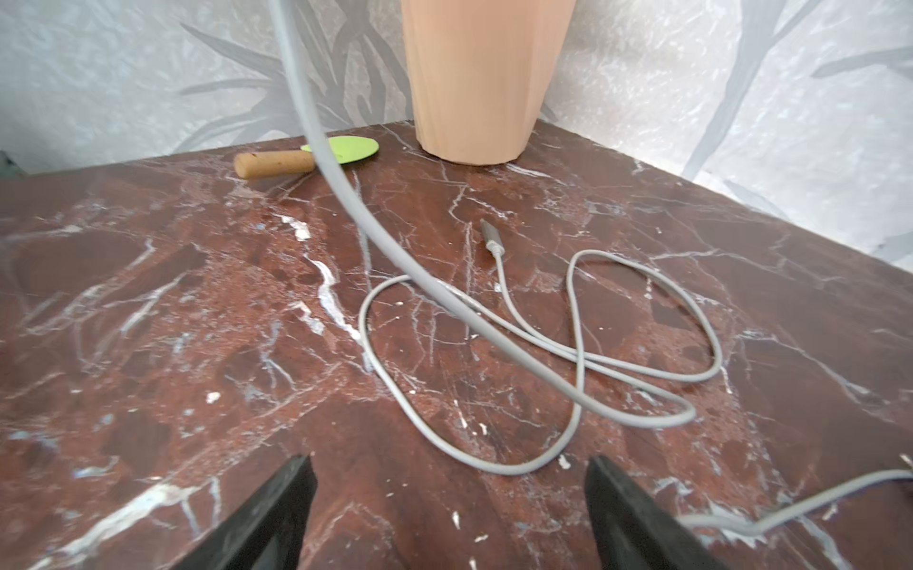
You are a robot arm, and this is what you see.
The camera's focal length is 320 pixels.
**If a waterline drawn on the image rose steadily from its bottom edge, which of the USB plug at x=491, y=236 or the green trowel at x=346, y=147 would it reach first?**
The USB plug

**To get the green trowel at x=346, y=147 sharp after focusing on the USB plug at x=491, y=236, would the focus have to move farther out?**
Yes

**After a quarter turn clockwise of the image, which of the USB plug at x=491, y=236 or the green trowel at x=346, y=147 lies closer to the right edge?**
The green trowel

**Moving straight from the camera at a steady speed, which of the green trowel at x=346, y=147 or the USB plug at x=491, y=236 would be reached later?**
The green trowel

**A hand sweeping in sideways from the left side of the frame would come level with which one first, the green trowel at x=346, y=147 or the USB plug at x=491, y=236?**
The green trowel

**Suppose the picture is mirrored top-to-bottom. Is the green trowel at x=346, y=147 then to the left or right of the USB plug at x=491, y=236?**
Left

